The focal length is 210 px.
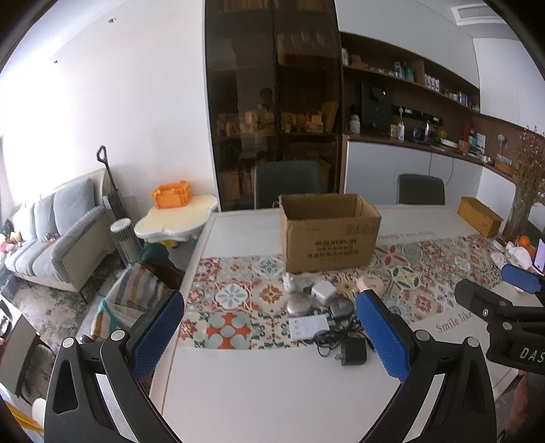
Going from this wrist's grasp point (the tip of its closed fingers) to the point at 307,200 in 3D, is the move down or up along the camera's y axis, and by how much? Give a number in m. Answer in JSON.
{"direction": "up", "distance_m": 0.120}

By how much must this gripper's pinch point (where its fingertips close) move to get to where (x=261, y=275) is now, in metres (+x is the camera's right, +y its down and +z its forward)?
(-0.022, 0.076, 0.390)

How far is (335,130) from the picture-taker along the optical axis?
1200 mm

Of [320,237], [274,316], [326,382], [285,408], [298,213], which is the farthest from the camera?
[298,213]

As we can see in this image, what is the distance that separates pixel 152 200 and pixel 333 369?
1929 millimetres

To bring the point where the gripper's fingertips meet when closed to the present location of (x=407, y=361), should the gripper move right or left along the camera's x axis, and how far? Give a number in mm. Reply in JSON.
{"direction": "right", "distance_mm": 52}

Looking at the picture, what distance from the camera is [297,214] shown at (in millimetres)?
590

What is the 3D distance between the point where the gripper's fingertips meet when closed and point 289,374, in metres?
0.27

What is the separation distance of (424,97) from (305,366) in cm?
215.1

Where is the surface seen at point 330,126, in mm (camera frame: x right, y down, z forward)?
(384, -673, 1179)

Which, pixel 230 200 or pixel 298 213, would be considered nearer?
pixel 298 213

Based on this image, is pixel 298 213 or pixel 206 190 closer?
pixel 298 213

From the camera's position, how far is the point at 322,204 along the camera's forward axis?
57.1 centimetres

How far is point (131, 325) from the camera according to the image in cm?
34.9

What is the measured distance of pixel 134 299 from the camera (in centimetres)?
41.1

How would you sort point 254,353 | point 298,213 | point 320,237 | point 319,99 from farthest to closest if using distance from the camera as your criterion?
point 319,99, point 298,213, point 320,237, point 254,353

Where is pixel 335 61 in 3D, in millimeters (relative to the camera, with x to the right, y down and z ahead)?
(415, -1081, 955)

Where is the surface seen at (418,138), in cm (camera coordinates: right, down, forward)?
(118.8, -74.9, 124.2)

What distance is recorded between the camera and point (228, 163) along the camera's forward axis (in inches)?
52.65

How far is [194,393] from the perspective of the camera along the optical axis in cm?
26.2

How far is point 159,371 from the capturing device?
0.29 meters

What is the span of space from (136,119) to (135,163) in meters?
0.40

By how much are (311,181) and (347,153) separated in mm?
324

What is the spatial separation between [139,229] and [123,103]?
116.2cm

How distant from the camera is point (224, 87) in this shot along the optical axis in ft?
3.39

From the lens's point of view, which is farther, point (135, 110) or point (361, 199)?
point (135, 110)

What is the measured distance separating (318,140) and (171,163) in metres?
1.19
